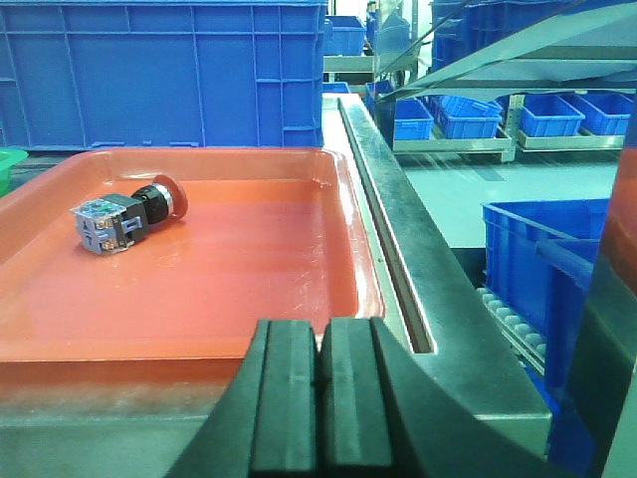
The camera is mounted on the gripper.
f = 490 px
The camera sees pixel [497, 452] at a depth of 0.066 m.
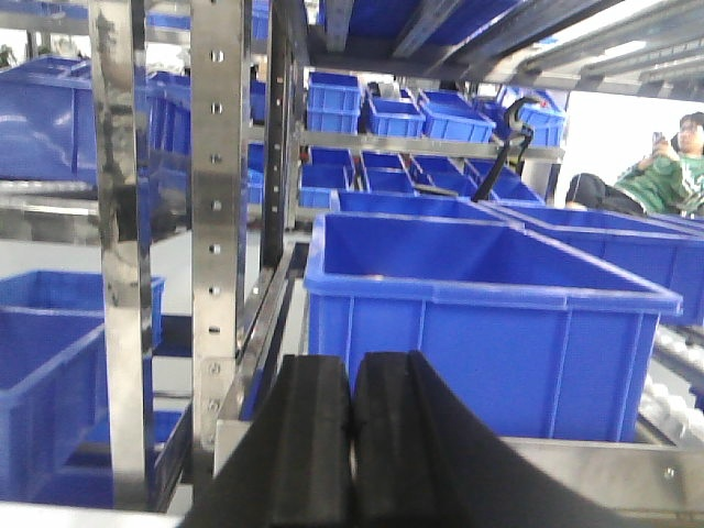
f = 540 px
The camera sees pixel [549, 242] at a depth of 0.778 m.
